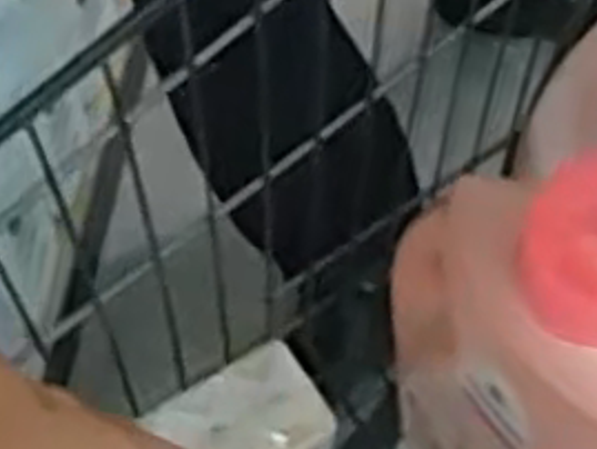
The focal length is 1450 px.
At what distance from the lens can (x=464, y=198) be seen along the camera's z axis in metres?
0.580

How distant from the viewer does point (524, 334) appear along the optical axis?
0.568 m

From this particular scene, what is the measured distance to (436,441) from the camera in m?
0.687

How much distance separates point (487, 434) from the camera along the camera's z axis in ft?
2.031

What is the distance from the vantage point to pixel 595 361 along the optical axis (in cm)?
55.8

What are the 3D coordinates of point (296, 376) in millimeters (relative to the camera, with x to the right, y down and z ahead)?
(-1, 72, 685)

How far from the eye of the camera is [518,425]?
58.7 centimetres

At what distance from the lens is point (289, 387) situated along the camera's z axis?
2.244 feet

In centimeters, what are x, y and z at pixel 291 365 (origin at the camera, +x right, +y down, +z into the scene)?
(-0.3, 6.7, 68.6)

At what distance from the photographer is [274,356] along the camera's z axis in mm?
687

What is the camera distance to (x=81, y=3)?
1166 millimetres
